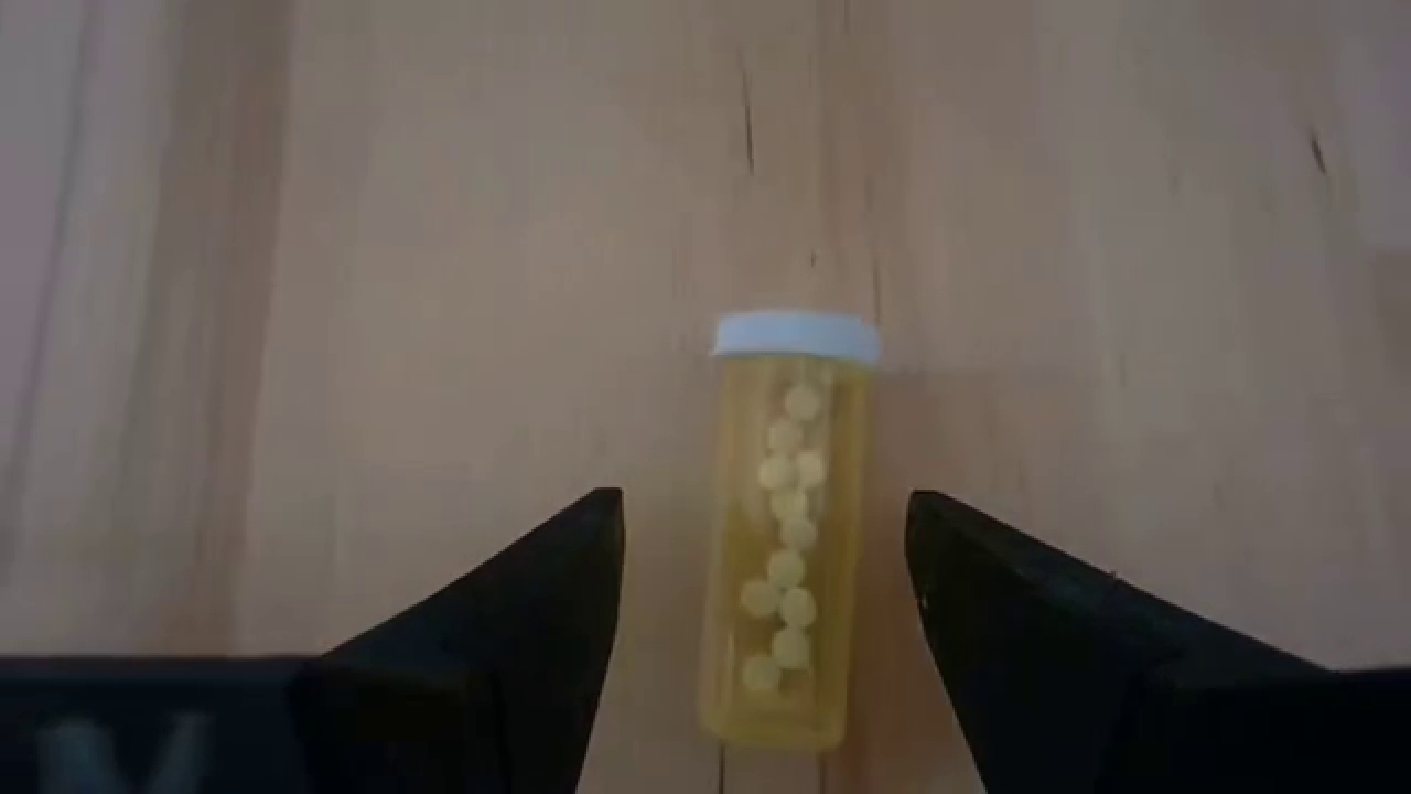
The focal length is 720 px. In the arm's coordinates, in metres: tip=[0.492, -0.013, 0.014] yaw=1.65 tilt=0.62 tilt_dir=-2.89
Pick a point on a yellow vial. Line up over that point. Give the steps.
Yellow vial: pixel (785, 552)
Where the gripper would land: (778, 533)
Offset right in the picture: about 0.002 m
Offset up in the picture: about -0.003 m
Picture right, in the arm's axes = (cos(yaw), sin(yaw)) = (cos(1.65), sin(1.65)) = (-0.079, 0.997)
Picture up, in the arm's axes = (-sin(yaw), cos(yaw)) = (-0.997, -0.079)
Move = offset right * picture right + offset up * picture up = 0.002 * (-0.079, 0.997) + (-0.003) * (-0.997, -0.079) = (0.003, 0.002) m
Target = tip + move = (0.492, -0.013) + (0.003, 0.002) = (0.495, -0.011) m
Length of the move = sqrt(0.003^2 + 0.002^2) = 0.004 m
Lined up to begin with (within 0.02 m)? 0.004 < 0.02, so yes
